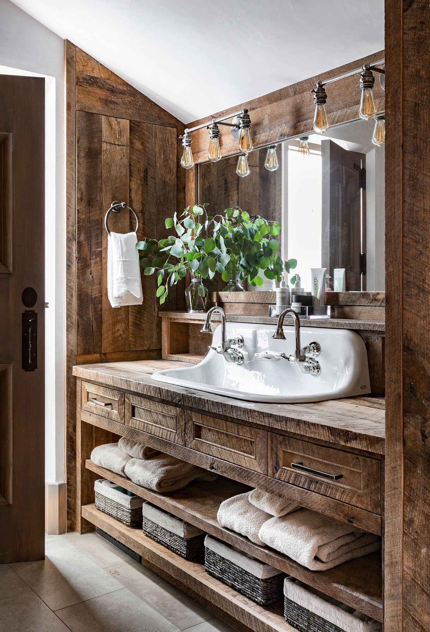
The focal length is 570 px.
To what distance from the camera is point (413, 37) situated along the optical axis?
1.08 metres

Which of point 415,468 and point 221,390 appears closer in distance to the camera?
point 415,468

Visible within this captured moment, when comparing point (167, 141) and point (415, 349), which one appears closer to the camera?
point (415, 349)

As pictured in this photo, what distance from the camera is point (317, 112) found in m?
1.87

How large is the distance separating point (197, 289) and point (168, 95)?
34.8 inches

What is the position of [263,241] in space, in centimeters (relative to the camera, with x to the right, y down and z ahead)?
(19, -29, 227)

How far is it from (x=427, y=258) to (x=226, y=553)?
1100 millimetres

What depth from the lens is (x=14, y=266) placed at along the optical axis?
2.24 meters

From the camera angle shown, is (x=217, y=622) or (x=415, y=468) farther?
(x=217, y=622)

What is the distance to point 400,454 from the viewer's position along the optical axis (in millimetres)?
1116

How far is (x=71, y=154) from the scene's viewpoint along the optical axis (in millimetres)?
2459

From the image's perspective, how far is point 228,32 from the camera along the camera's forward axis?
2.00m

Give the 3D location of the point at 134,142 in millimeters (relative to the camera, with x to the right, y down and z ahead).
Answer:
(-368, -792, 2604)

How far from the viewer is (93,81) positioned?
2498 millimetres

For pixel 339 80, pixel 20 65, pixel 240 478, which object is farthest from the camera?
pixel 20 65

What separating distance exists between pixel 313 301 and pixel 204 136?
3.44ft

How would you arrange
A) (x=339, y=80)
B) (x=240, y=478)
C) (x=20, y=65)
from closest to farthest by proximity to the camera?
(x=240, y=478)
(x=339, y=80)
(x=20, y=65)

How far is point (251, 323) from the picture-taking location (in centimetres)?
216

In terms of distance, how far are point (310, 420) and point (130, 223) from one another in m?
1.57

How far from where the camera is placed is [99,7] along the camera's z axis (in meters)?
2.13

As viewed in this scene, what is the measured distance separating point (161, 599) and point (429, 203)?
62.4 inches

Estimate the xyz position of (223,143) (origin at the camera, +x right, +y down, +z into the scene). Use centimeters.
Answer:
(4, -75, 248)

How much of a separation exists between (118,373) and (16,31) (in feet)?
4.84
